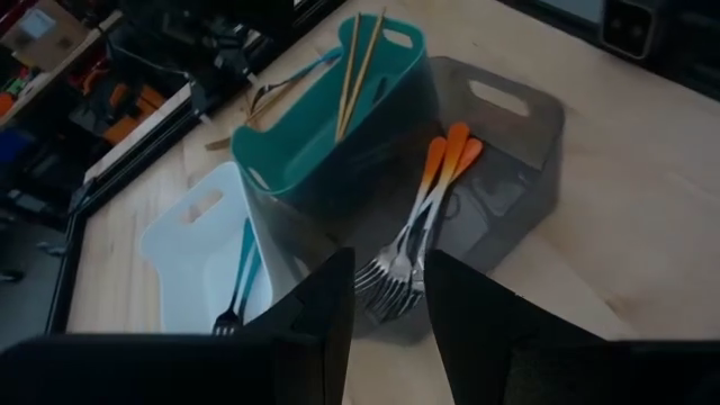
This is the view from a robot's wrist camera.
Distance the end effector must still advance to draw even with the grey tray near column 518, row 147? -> ~193 mm
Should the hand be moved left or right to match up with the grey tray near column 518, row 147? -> right
